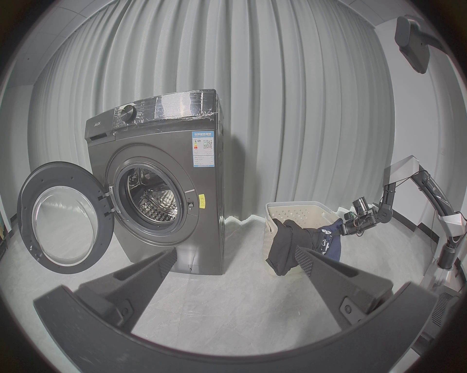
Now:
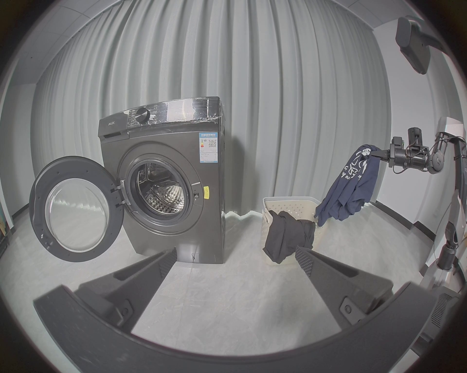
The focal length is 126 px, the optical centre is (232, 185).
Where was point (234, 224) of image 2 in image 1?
[234, 229]
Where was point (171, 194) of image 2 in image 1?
[167, 199]
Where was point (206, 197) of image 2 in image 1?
[202, 206]
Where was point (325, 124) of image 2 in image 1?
[330, 124]
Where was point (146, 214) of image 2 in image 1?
[138, 223]
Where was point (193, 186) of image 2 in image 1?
[187, 194]
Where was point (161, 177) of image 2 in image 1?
[155, 181]
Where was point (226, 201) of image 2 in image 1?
[225, 206]
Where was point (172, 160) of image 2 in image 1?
[162, 164]
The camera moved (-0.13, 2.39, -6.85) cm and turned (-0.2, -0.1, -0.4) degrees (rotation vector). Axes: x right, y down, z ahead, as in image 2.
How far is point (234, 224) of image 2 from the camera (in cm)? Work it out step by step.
In image 1: (234, 229)
Lens distortion: small
With the camera's turn undone = (234, 229) rotated by (0.2, 0.1, 0.4) degrees = (234, 229)
Shift in y = 229 − 224 = 5 px, too small to triangulate
Estimated depth ≈ 107.0 cm
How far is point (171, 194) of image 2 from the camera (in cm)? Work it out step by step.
In image 1: (167, 199)
Lens distortion: too large to triangulate
Estimated depth ≈ 81.7 cm
